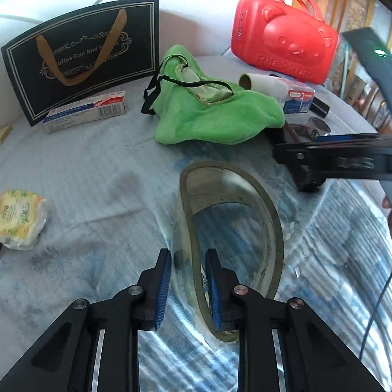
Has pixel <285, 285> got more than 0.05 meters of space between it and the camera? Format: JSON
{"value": true}
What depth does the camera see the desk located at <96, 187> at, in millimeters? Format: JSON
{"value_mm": 161}
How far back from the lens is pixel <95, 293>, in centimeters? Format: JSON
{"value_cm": 11.1}
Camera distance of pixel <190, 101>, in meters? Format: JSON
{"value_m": 0.185}
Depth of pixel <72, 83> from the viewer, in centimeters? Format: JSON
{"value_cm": 22.0}
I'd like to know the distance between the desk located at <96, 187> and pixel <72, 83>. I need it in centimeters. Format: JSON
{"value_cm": 22.4}
